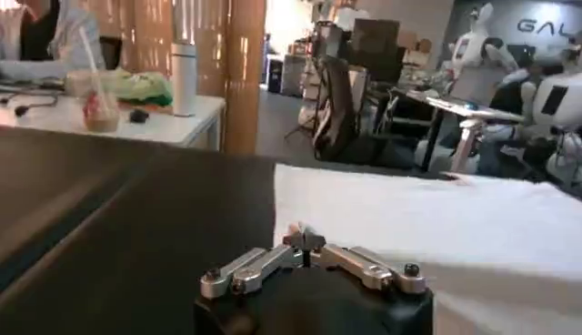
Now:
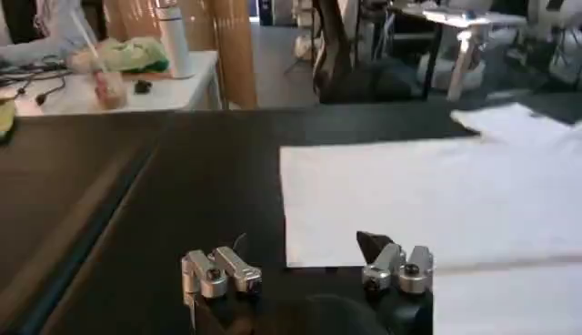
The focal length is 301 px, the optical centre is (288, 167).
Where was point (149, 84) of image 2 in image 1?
[146, 114]
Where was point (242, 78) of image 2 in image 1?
[243, 134]
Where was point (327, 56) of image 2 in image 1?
[332, 123]
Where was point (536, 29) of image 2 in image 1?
[531, 129]
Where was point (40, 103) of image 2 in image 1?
[19, 114]
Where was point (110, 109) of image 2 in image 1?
[96, 132]
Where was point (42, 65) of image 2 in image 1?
[39, 84]
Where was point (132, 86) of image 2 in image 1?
[127, 114]
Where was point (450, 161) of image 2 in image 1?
[488, 242]
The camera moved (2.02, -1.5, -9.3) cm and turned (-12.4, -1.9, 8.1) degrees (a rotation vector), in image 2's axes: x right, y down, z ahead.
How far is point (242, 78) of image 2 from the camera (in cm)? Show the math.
Match in image 1: (243, 134)
Lens distortion: small
Without the rotation = (243, 134) rotated by (12.4, 1.9, -8.1) degrees = (242, 72)
Parallax in y = 72 - 78 = -6 px, too small to triangulate
Estimated depth ≈ 238.6 cm
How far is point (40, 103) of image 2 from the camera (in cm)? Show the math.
Match in image 1: (19, 114)
Lens distortion: small
Without the rotation = (19, 114) rotated by (12.4, 1.9, -8.1) degrees = (15, 86)
Parallax in x = 15 - 40 = -25 px
Pixels from centre = 15 - 288 = -273 px
Depth = (focal length × move right - pixels from centre × move ahead) / parallax = (301 × 2.02 - (-273) × (-9.3)) / (-25) = (608.02 - 2538.9) / (-25) = -1930.88 / (-25) = 77.2 cm
